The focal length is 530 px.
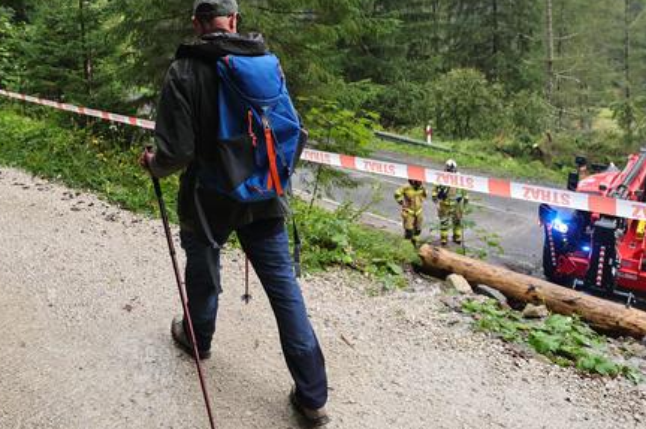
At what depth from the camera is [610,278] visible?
794 cm

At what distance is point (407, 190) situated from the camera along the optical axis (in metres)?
10.8

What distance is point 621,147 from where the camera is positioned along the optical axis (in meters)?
23.6

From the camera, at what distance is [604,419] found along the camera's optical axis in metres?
3.66

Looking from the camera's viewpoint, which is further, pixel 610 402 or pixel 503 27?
pixel 503 27

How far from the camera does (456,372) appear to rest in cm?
412

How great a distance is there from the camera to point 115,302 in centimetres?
476

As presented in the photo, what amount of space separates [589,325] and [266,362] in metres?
4.02

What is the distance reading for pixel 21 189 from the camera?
25.5ft

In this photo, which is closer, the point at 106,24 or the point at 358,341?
the point at 358,341

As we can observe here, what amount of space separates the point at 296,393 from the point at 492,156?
63.7 feet

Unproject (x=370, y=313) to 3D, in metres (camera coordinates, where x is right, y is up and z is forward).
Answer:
(0.45, -0.91, 5.04)

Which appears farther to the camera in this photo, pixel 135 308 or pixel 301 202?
pixel 301 202

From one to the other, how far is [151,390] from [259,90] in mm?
2075

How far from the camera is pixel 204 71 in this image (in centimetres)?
288

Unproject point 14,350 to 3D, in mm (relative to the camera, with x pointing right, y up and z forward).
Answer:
(-2158, -941, 3973)

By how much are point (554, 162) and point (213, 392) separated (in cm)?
2060

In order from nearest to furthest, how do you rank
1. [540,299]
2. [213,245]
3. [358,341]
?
[213,245], [358,341], [540,299]

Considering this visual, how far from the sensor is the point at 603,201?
16.2 ft

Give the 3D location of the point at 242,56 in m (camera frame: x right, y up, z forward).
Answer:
(-0.44, 0.87, 2.89)

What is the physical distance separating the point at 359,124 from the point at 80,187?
4239 mm

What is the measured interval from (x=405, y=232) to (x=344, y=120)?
351 cm

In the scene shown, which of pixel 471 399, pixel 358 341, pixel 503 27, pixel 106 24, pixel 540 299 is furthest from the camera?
pixel 503 27
